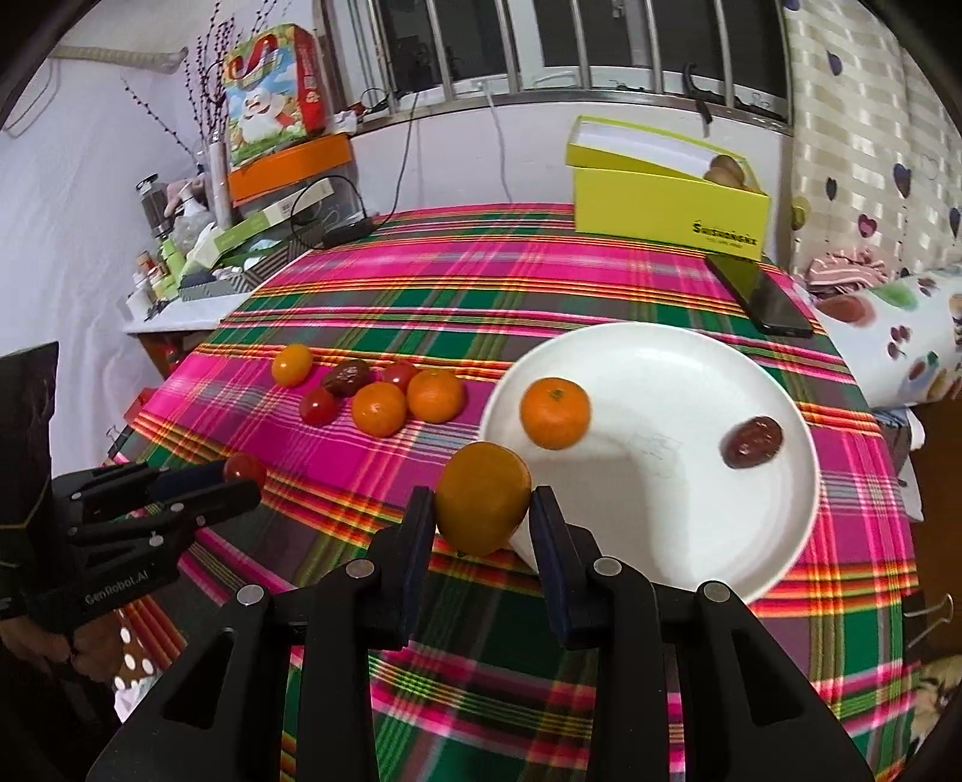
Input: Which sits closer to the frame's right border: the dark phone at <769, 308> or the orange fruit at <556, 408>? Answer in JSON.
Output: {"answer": "the dark phone"}
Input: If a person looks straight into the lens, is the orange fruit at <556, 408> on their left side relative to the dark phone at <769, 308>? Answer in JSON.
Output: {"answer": "no"}
